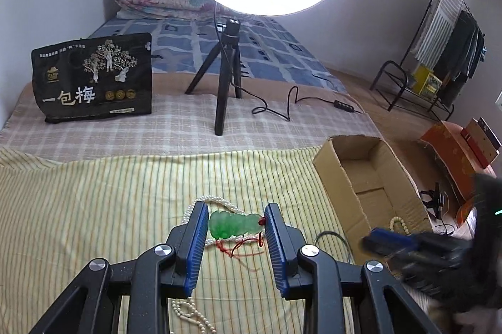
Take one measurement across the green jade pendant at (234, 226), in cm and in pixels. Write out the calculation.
Real size ≈ 1.3 cm
Edge pixels: (233, 213), (236, 236)
Size in pixels = √((236 − 233)² + (236 − 213)²) = 23 px
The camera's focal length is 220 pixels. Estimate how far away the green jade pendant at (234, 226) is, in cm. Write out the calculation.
Distance from the camera = focal length × real size / size in pixels = 220 × 1.3 / 23 = 12.4 cm
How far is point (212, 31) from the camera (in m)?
0.833
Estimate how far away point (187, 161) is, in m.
0.328
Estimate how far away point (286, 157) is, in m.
0.380
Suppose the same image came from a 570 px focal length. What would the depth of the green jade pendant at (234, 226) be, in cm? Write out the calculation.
Distance from the camera = focal length × real size / size in pixels = 570 × 1.3 / 23 = 32.2 cm
